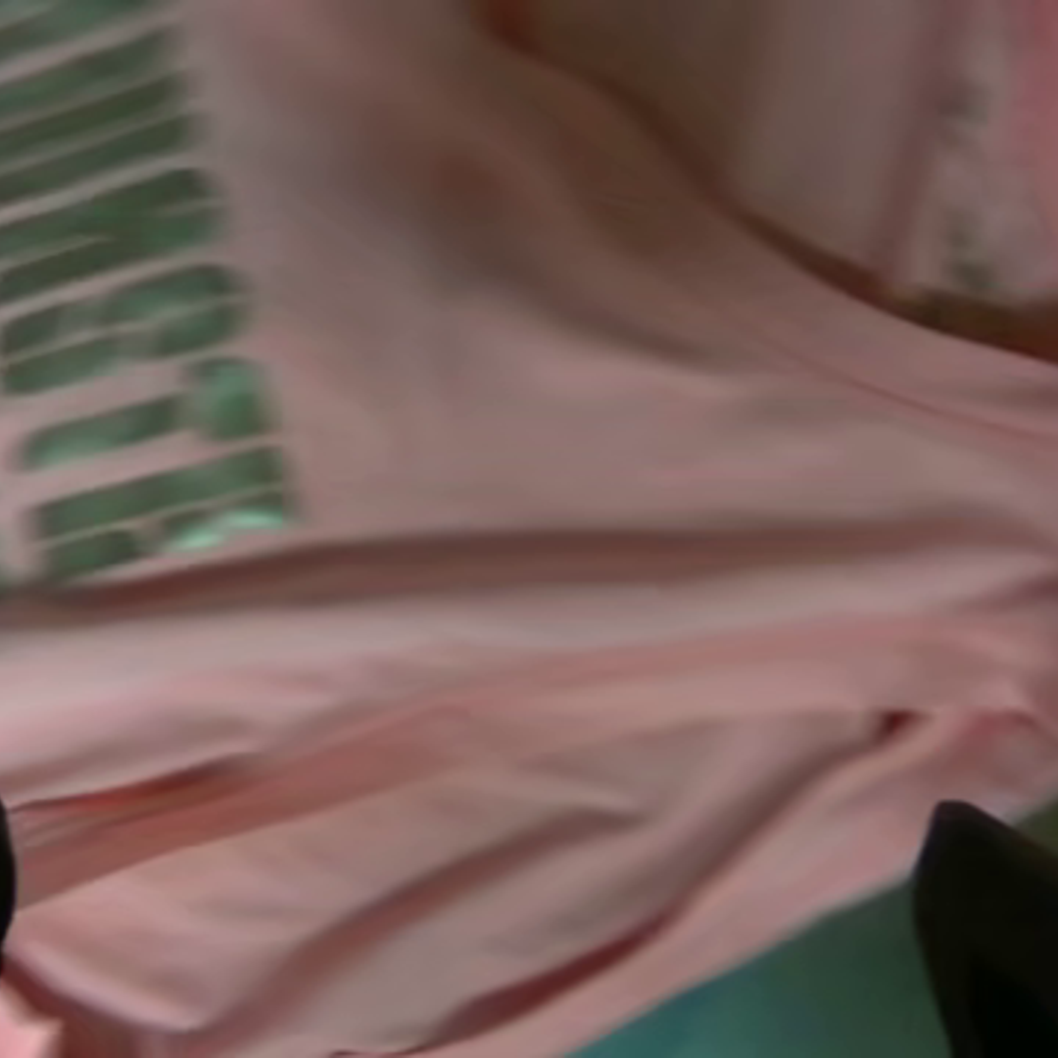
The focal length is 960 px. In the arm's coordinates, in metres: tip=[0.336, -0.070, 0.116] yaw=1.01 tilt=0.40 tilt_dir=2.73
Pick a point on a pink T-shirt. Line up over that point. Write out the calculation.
Pink T-shirt: at (533, 559)
Going straight down, the gripper lands at: (498, 662)
Error right in the picture ≈ 0.008 m
Error up in the picture ≈ 0.024 m
Picture right, in the arm's axes = (cos(yaw), sin(yaw)) = (cos(1.01), sin(1.01)) = (0.532, 0.847)
Picture up, in the arm's axes = (-sin(yaw), cos(yaw)) = (-0.847, 0.532)
Move = error right × picture right + error up × picture up = 0.008 × (0.532, 0.847) + 0.024 × (-0.847, 0.532) = (-0.016, 0.020) m
Goal = tip + move = (0.336, -0.070) + (-0.016, 0.020) = (0.320, -0.050) m
Length of the move = √((-0.016)² + 0.020²) = 0.026 m
Lined up before the move (within 0.02 m)? 0.026 ≥ 0.02, so no
